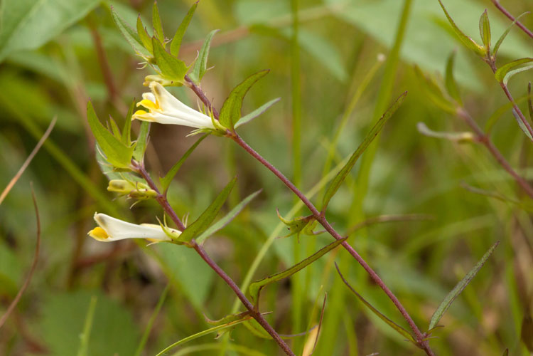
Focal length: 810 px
**Question:** How much distance separates the camera from the point at (163, 111)? Reply in plain English.
**Answer:** 11.8cm or so.

**Question:** distance the green leaf near (359, 152) and the point at (138, 110)
Reply in plain English.
**Answer:** I'd say 3.3cm.

**Question:** Estimate how far from the lens the curved flower tube near (128, 230) is. Reply in plain English.
**Answer:** 11.8cm, roughly.

**Question:** depth from camera for the green leaf near (359, 152)
Reply in plain English.
**Answer:** The camera is 11.1cm from the green leaf near (359, 152).

**Question:** Camera-to-point at (165, 100) range? Reply in plain English.
**Answer:** 11.8cm, roughly.

**Question:** From the camera's point of view, is the point at (177, 71) more than 30cm away?
**Answer:** no

**Question:** the depth at the point at (138, 110)? Reply in plain English.
**Answer:** 11.9cm from the camera.

